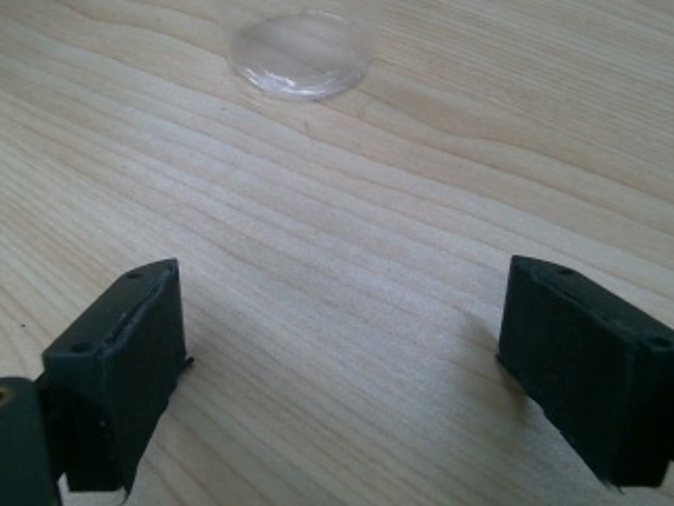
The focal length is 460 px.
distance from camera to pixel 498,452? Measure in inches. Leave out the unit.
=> 4
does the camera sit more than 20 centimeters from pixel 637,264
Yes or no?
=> No
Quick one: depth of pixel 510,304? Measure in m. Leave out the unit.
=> 0.09
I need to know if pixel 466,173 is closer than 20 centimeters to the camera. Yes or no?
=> Yes
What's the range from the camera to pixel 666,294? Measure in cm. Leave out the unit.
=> 12
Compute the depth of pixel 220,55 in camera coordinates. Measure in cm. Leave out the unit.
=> 15
